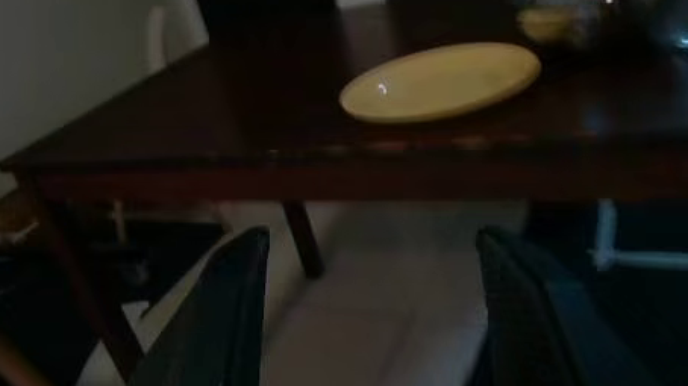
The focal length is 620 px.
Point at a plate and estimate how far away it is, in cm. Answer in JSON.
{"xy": [438, 80], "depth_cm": 65.9}
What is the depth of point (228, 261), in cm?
8.7
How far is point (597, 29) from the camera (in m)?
0.58
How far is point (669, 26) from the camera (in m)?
0.57
